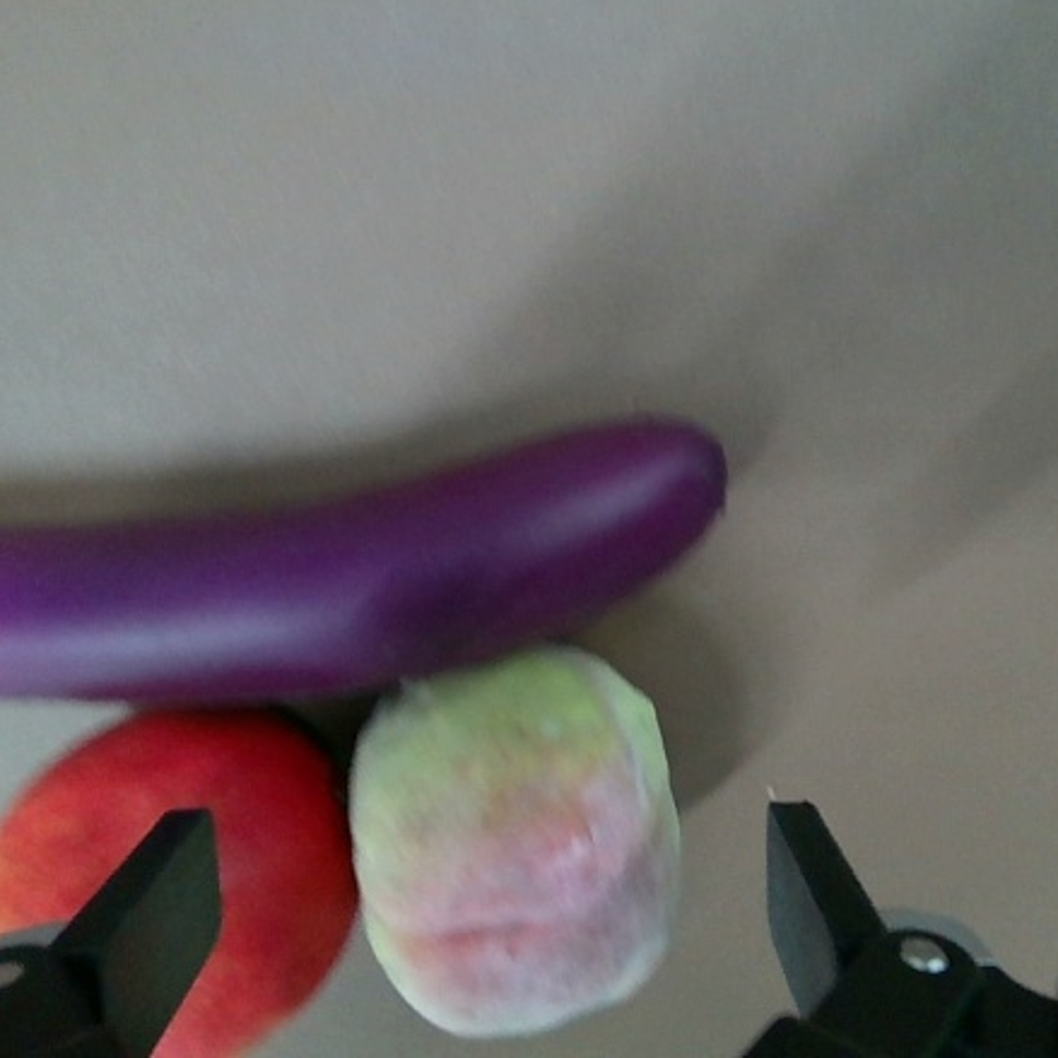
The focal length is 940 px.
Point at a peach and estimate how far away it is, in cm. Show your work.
Pixel: (512, 835)
Edges: (358, 875), (676, 815)
Apparent span = √((676 - 358)² + (875 - 815)²) = 324 px
Real span ≈ 6.2 cm
Distance = focal length × real span / apparent span = 940 × 6.2 / 324 = 18.0 cm
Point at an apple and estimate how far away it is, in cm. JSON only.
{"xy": [273, 851], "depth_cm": 17.5}
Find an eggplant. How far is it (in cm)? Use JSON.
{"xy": [259, 586], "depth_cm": 17.5}
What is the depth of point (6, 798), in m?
0.231
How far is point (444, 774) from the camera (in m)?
0.172
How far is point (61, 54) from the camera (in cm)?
17.8
